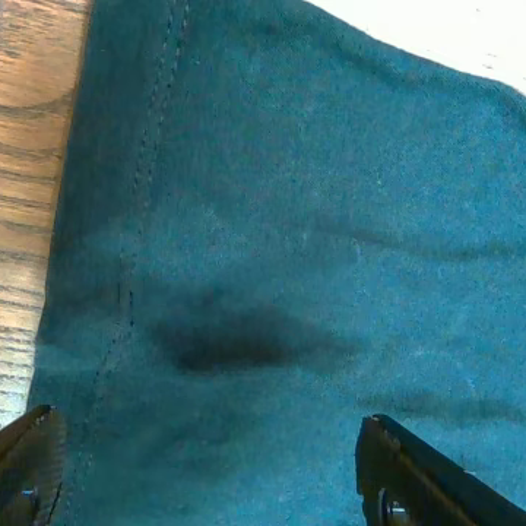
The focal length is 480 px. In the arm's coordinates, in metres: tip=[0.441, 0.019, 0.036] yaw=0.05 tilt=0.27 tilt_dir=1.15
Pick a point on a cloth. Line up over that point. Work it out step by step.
Cloth: at (357, 246)
Where the gripper would land: (193, 351)
Gap right in the picture ≈ 0.047 m
Gap up in the picture ≈ 0.031 m
Picture right, in the arm's axes = (cos(yaw), sin(yaw)) = (cos(0.05), sin(0.05)) = (0.999, 0.050)
Picture up, in the arm's axes = (-sin(yaw), cos(yaw)) = (-0.050, 0.999)
Move = gap right × picture right + gap up × picture up = 0.047 × (0.999, 0.050) + 0.031 × (-0.050, 0.999) = (0.045, 0.033) m
Target = tip + move = (0.441, 0.019) + (0.045, 0.033) = (0.486, 0.052) m
Length of the move = √(0.045² + 0.033²) = 0.056 m
Lined up before moving (within 0.02 m)? 0.056 ≥ 0.02, so no
